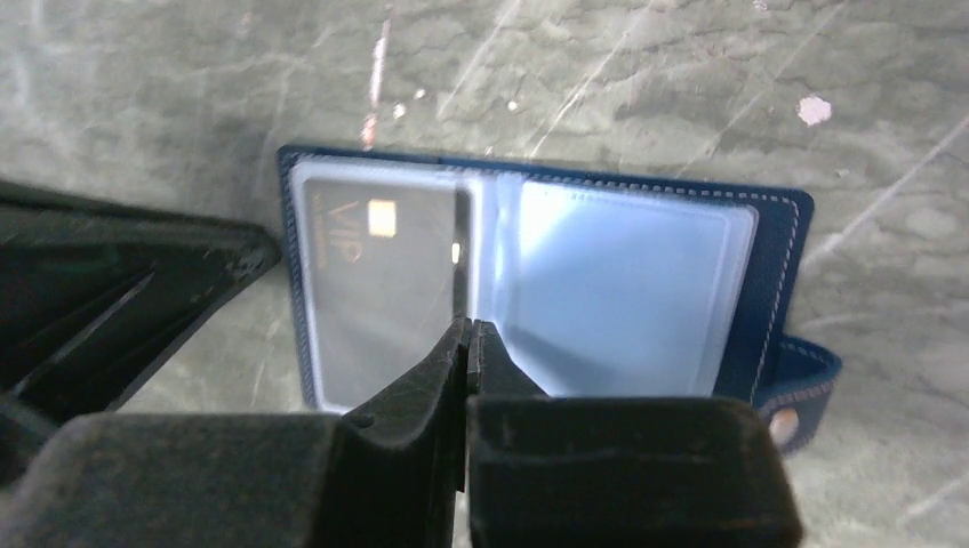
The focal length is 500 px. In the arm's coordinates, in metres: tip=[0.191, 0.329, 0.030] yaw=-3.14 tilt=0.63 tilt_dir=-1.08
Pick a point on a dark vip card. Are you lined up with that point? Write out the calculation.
Dark vip card: pixel (389, 251)
Spot straight below the gripper: (491, 314)
Offset right in the image ≈ -0.036 m
Offset up in the image ≈ 0.019 m
Image right, in the arm's axes = (cos(yaw), sin(yaw)) = (cos(-3.14), sin(-3.14)) = (-1.000, -0.002)
Image up, in the arm's axes = (-sin(yaw), cos(yaw)) = (0.002, -1.000)
Move = offset right × image right + offset up × image up = -0.036 × (-1.000, -0.002) + 0.019 × (0.002, -1.000) = (0.036, -0.019) m
New position = tip + move = (0.191, 0.329) + (0.036, -0.019) = (0.227, 0.310) m
Distance to move = √(0.036² + (-0.019)²) = 0.041 m
Lined up (within 0.02 m)? 0.041 ≥ 0.02, so no
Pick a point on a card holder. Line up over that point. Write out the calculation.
Card holder: pixel (775, 371)
Spot straight below the gripper: (491, 314)
Offset right in the image ≈ 0.085 m
Offset up in the image ≈ -0.007 m
Image right, in the arm's axes = (cos(yaw), sin(yaw)) = (cos(-3.14), sin(-3.14)) = (-1.000, -0.002)
Image up, in the arm's axes = (-sin(yaw), cos(yaw)) = (0.002, -1.000)
Move = offset right × image right + offset up × image up = 0.085 × (-1.000, -0.002) + (-0.007) × (0.002, -1.000) = (-0.085, 0.007) m
New position = tip + move = (0.191, 0.329) + (-0.085, 0.007) = (0.106, 0.336) m
Distance to move = √((-0.085)² + 0.007²) = 0.085 m
Lined up already (within 0.02 m)? 0.085 ≥ 0.02, so no
